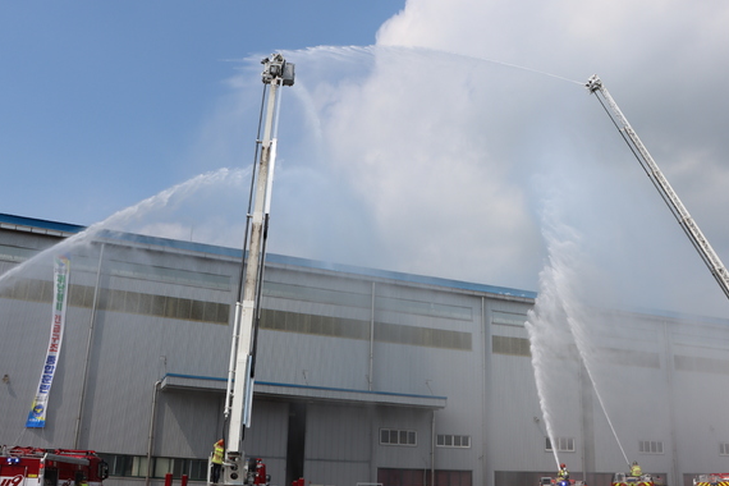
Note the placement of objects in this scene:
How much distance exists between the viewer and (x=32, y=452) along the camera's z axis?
2409cm

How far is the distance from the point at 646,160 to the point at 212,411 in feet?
93.9

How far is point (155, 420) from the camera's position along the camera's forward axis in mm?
38131

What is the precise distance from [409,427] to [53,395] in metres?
20.6

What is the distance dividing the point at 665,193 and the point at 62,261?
33252 millimetres

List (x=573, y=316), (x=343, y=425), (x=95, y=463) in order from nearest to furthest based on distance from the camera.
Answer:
(x=95, y=463) < (x=573, y=316) < (x=343, y=425)

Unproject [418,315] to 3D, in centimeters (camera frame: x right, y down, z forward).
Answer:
(357, 472, 4478)

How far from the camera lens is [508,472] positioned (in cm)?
4529

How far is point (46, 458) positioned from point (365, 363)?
2202 cm

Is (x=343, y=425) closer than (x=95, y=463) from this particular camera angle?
No

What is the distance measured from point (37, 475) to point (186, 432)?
51.8 feet

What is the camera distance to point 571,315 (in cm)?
3504

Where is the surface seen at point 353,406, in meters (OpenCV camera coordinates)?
(-0.64, 9.93, 41.97)

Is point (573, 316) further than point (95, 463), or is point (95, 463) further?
point (573, 316)

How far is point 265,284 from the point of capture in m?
41.5

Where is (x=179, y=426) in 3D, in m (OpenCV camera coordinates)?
(-10.20, 10.16, 38.61)

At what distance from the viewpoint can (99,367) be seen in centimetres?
3766

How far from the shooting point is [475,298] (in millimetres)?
46874

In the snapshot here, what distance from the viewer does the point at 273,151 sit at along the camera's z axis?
24354mm

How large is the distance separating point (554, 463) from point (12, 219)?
3719 cm

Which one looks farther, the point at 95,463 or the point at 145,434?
the point at 145,434

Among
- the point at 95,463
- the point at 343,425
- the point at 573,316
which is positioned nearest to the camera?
the point at 95,463

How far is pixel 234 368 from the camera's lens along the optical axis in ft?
75.3
